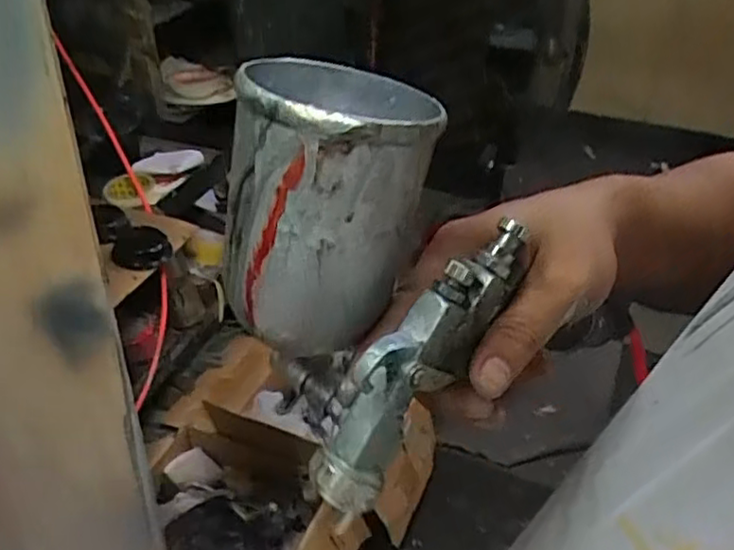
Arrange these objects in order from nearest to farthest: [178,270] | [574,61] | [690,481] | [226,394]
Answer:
[690,481] → [178,270] → [226,394] → [574,61]

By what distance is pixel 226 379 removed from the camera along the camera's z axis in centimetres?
158.6

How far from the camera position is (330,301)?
265mm

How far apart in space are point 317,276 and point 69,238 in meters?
0.402

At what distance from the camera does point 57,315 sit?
664mm

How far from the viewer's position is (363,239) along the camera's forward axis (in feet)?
0.829

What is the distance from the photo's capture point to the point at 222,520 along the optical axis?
1237 millimetres

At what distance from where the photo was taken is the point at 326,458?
11.12 inches

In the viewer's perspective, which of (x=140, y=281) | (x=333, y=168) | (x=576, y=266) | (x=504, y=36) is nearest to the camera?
(x=333, y=168)

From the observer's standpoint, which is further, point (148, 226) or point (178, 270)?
point (178, 270)

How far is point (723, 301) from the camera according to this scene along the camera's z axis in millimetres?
312

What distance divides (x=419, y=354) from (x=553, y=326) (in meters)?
0.070

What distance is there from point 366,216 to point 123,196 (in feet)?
3.502

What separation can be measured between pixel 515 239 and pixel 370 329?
0.240 feet

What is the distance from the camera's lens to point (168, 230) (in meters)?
1.141

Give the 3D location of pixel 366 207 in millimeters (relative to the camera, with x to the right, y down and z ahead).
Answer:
(0, -25, 245)

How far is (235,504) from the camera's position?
4.273 ft

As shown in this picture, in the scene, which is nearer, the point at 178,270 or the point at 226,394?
the point at 178,270

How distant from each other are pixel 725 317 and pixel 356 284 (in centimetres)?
16.8

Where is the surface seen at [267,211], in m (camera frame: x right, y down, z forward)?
(-0.037, -0.024, 0.252)

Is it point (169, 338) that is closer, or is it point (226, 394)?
point (169, 338)

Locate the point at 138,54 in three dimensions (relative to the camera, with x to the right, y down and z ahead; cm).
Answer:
(-53.1, -51.4, 156.9)

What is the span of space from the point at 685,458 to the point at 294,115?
206 millimetres
